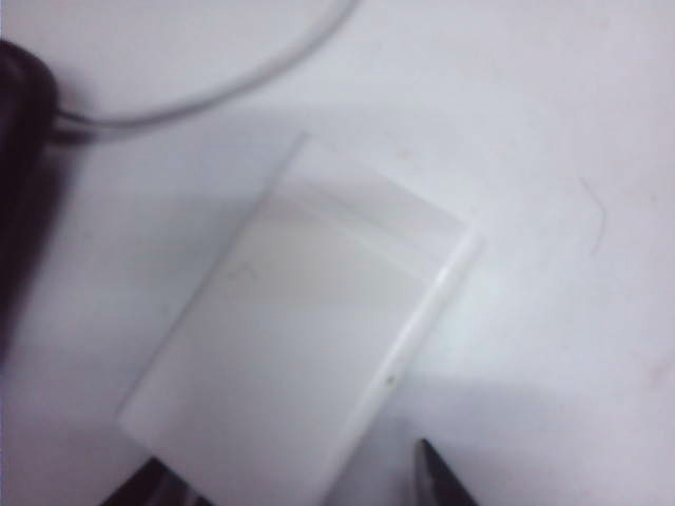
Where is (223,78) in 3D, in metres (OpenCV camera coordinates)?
(-0.034, -0.048, 0.132)

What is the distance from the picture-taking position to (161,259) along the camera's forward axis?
126 millimetres

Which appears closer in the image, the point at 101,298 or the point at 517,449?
the point at 517,449

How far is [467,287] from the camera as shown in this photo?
0.11 metres

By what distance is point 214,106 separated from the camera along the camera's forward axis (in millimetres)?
131

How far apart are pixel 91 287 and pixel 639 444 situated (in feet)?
0.45

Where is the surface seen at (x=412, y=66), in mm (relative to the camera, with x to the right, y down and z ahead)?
(17, -48, 124)

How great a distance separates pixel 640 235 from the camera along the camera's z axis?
0.11 m

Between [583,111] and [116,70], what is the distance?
0.13 metres

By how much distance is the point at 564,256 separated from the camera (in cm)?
11.1

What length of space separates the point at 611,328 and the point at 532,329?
0.055 ft

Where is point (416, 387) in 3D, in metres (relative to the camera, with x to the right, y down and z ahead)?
(0.016, 0.031, 0.112)

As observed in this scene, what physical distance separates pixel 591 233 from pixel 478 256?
0.03 m

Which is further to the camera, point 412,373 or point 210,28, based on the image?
point 210,28

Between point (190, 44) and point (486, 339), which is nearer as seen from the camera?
point (486, 339)

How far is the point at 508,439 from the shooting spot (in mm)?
107

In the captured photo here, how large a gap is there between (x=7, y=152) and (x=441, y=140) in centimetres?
10.2

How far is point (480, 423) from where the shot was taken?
108mm

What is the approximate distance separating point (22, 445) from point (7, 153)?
0.07m

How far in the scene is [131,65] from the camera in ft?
0.45

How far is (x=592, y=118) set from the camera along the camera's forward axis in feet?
0.38
